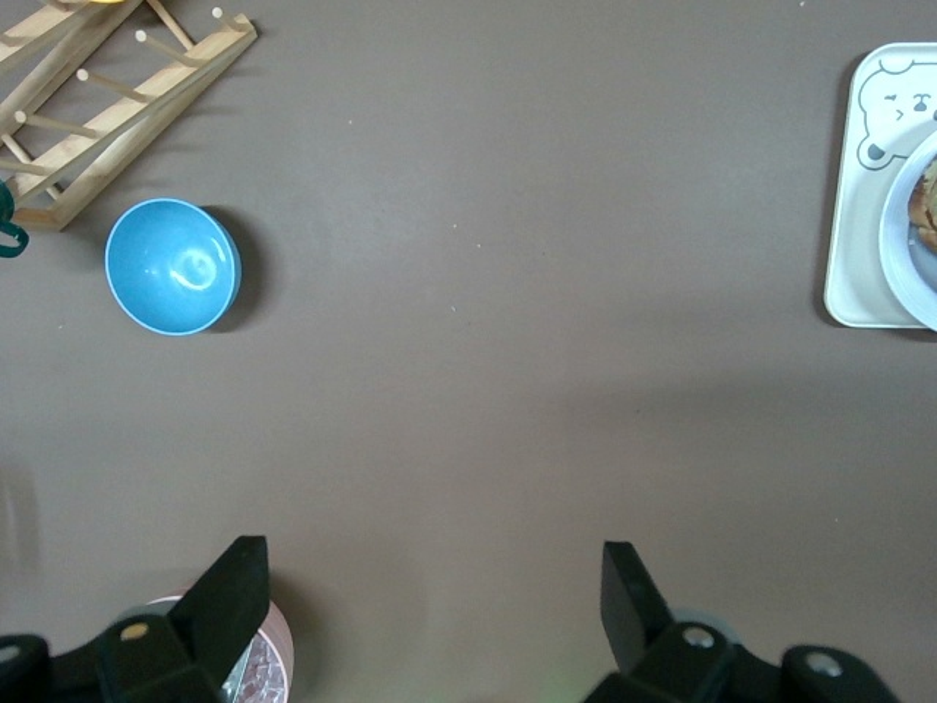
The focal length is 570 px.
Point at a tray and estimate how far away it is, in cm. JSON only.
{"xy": [864, 220], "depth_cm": 56.5}
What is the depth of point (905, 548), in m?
0.620
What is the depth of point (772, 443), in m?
0.609
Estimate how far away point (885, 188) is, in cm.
56.0
